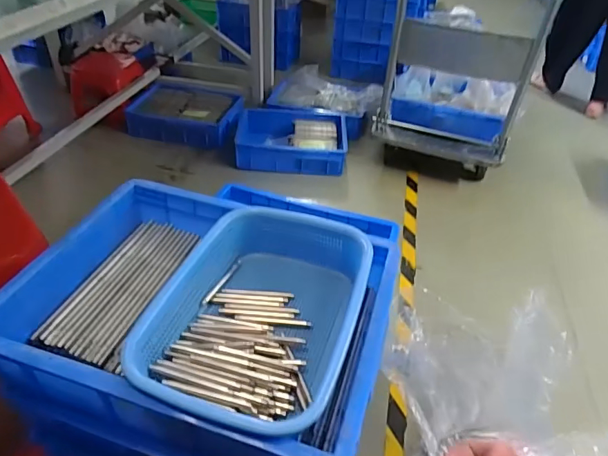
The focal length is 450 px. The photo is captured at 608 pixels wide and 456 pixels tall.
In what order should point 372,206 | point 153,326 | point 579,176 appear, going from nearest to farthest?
1. point 153,326
2. point 372,206
3. point 579,176

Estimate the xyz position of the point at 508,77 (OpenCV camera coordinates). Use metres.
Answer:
(0.637, -0.471, 1.405)

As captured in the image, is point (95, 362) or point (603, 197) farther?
point (603, 197)

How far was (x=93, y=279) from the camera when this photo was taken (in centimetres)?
59.0

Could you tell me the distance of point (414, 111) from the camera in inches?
63.34

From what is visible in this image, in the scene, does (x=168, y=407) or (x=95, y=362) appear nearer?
(x=168, y=407)

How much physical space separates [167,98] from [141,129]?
0.202m

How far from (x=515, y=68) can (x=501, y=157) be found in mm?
274

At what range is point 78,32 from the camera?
200.7 cm

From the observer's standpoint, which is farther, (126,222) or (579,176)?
(579,176)

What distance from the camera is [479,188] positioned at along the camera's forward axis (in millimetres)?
1579

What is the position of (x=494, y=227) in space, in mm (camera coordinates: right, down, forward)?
(631, -1, 1494)

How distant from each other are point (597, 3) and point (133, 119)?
77.96 inches

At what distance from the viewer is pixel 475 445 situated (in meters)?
0.360

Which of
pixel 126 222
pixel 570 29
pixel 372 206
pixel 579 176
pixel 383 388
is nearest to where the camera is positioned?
pixel 126 222

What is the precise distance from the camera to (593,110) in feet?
6.734

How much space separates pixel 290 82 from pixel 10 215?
146.9cm

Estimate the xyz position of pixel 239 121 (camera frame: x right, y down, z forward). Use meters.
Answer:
(-0.250, -0.414, 1.747)

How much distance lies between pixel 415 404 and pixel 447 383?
0.327 ft

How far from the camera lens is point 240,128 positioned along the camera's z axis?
1749mm

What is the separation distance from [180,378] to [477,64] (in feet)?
4.495

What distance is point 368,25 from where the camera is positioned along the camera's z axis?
83.10 inches

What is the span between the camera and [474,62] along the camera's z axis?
1443mm
